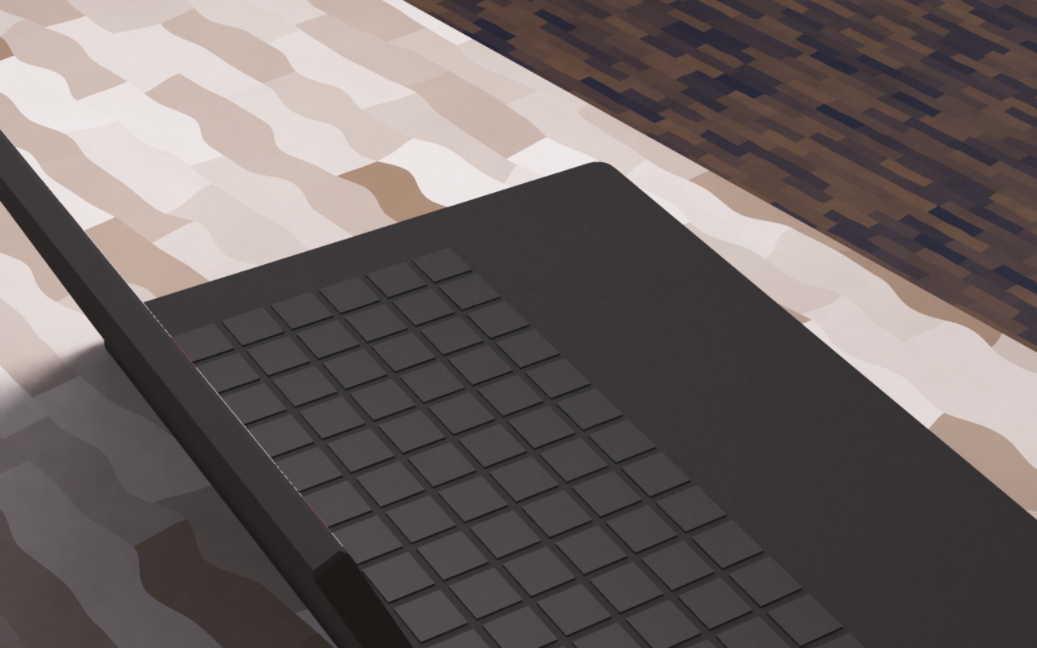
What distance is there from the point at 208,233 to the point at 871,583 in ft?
0.966

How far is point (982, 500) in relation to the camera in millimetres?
684

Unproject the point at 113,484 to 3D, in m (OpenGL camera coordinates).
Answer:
(-0.130, -0.052, -0.691)

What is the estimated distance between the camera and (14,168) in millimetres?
497

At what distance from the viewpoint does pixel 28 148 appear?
0.849 meters

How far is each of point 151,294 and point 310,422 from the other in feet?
0.353

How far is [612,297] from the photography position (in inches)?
30.10

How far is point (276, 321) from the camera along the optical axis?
0.745 m

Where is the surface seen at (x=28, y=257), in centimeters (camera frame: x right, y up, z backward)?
(-18.0, 2.5, -79.0)

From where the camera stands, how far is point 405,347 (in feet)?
2.409

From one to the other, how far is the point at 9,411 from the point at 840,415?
27.8 cm

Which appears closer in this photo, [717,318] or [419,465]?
[419,465]

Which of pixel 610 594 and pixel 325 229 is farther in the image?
pixel 325 229

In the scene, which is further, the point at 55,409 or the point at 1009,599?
the point at 55,409

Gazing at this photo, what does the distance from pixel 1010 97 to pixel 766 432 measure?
7.170 ft

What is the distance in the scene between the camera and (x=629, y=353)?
2.424 ft

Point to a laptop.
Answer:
(556, 436)

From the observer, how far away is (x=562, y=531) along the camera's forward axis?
66.3cm
